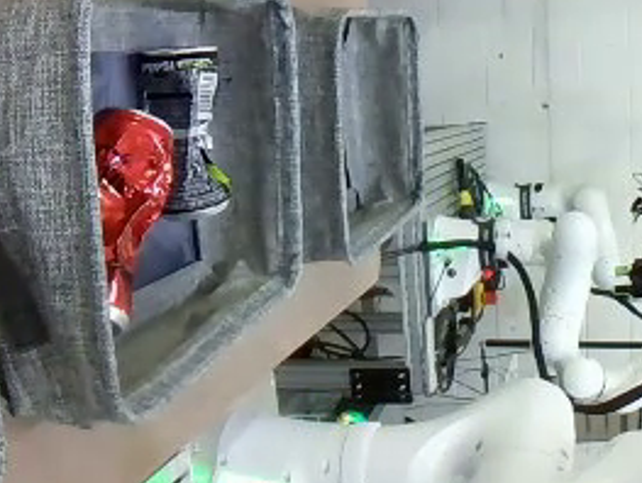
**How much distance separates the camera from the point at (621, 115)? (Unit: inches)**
123.1

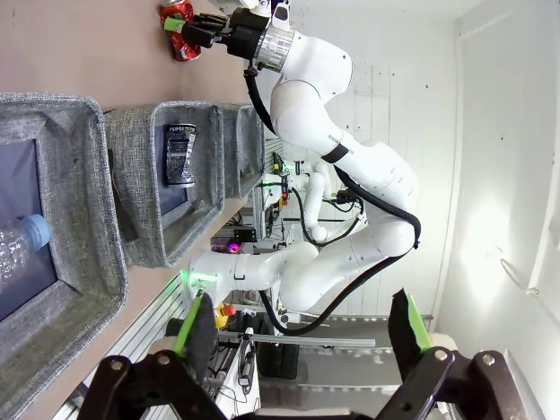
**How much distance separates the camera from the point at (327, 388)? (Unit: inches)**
116.4

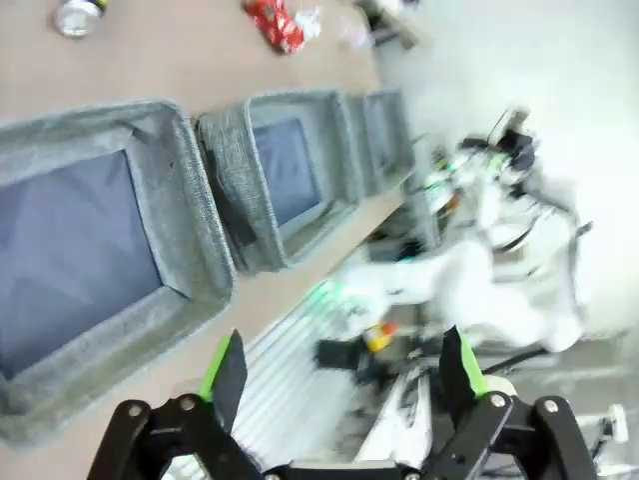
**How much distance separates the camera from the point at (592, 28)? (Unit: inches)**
79.4

